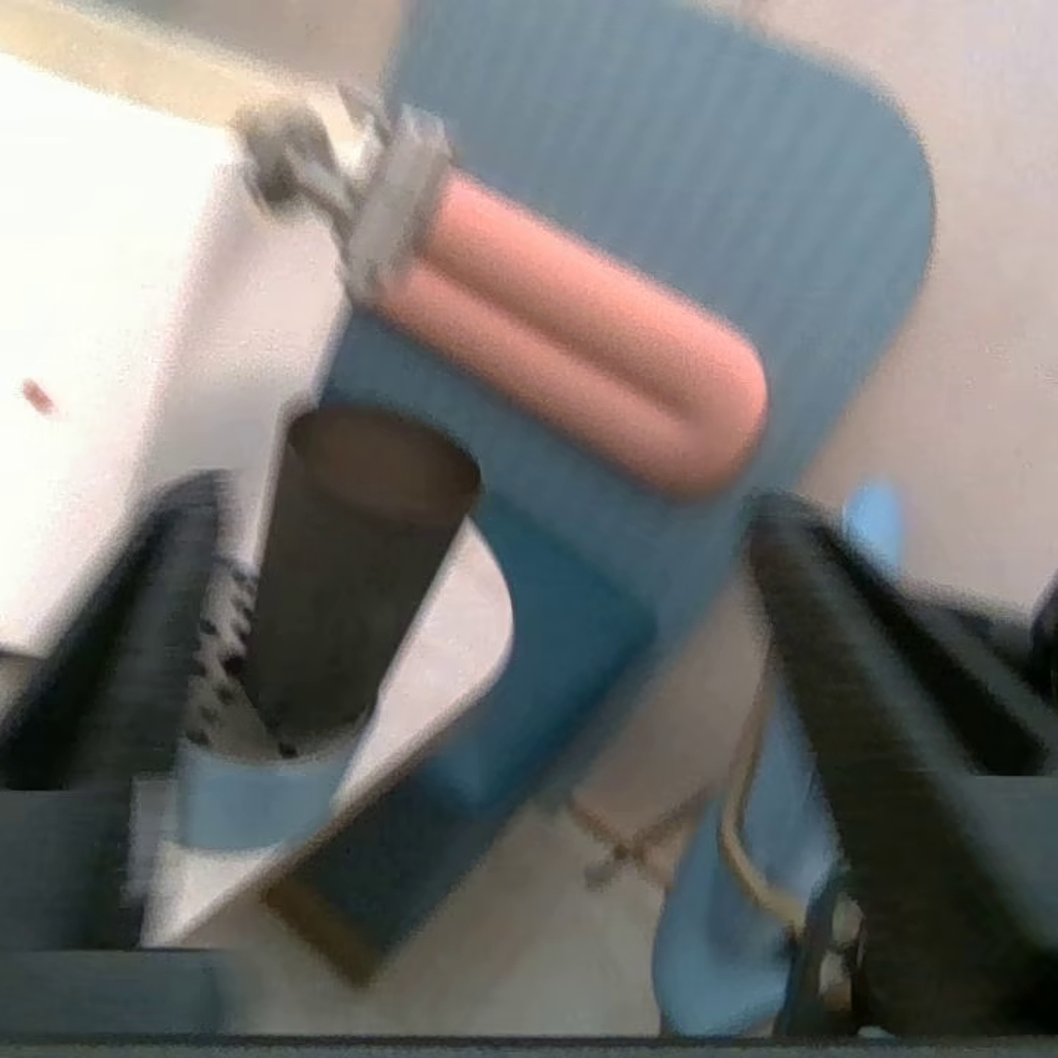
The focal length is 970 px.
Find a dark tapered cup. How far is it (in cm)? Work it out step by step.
Location: (409, 472)
Opposite edges: (258, 709), (404, 416)
Apparent size = sqrt((404 - 258)^2 + (709 - 416)^2) = 327 px
Actual size ≈ 13.1 cm
Distance from the camera = focal length * actual size / apparent size = 970 * 13.1 / 327 = 38.9 cm
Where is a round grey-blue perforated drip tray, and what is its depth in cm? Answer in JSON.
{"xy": [259, 781], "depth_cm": 37.2}
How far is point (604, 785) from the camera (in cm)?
162.8
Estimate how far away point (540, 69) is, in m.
1.235
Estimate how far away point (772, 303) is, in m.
1.203
